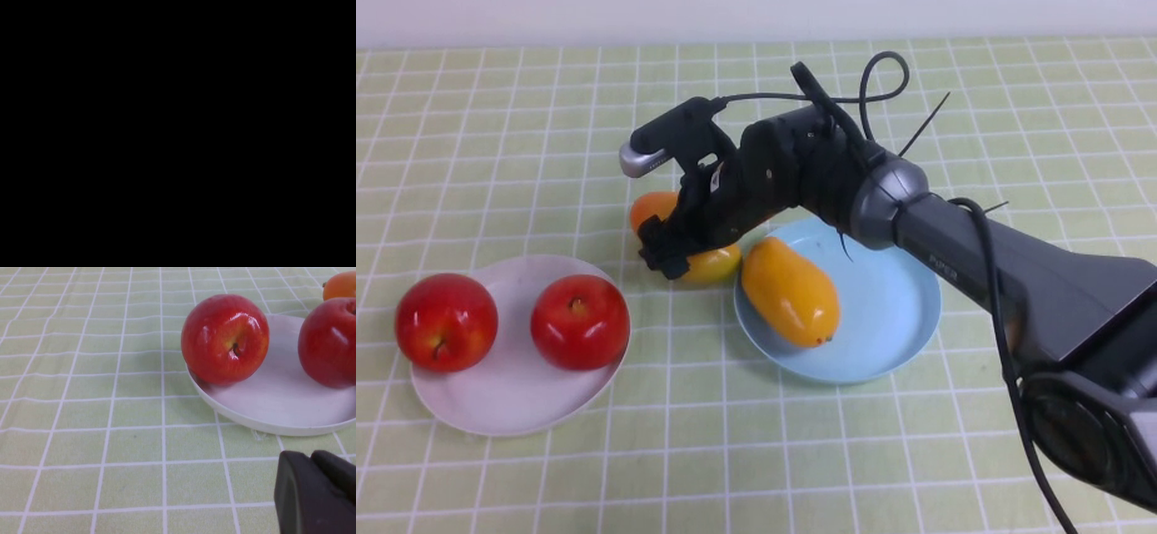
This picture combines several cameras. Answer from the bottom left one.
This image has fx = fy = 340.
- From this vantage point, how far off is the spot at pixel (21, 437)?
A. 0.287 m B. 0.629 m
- A
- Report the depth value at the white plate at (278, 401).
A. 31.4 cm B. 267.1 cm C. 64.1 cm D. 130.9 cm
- A
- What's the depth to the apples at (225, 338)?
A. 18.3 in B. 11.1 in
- B
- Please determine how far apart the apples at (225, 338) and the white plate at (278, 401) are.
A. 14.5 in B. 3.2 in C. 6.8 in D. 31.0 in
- B
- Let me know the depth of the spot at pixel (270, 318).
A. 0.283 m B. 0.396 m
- B
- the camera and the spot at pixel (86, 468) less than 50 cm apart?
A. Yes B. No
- A
